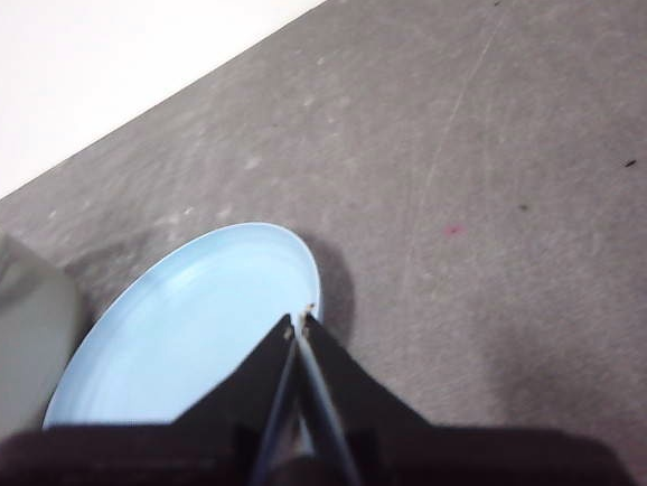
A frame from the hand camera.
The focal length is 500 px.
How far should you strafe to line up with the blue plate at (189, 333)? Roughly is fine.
That's 3 in to the left.
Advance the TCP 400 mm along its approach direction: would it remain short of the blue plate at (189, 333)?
no
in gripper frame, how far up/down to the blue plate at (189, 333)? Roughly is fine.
Move the gripper 5 in down.
